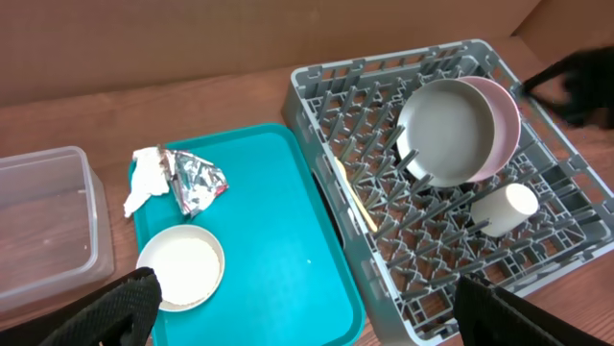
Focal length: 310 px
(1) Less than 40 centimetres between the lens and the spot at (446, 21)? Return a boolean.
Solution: False
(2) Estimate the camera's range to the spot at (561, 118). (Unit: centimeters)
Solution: Around 28.6 centimetres.
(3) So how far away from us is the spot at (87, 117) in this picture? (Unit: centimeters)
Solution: Around 57.6 centimetres.
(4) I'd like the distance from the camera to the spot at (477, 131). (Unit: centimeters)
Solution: Around 52.0 centimetres.
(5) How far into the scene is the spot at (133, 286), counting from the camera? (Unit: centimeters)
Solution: Around 8.2 centimetres.
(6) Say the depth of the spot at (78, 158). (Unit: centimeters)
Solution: Around 44.7 centimetres.
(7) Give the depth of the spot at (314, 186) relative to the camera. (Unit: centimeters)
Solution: Around 56.8 centimetres.
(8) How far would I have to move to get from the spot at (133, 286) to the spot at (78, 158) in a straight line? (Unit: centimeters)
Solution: Around 46.8 centimetres.
